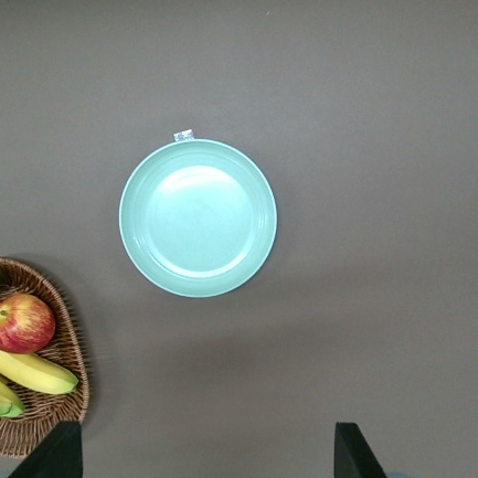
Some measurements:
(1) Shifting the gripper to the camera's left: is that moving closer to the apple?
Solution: Yes
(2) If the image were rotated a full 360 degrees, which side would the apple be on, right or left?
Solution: Left
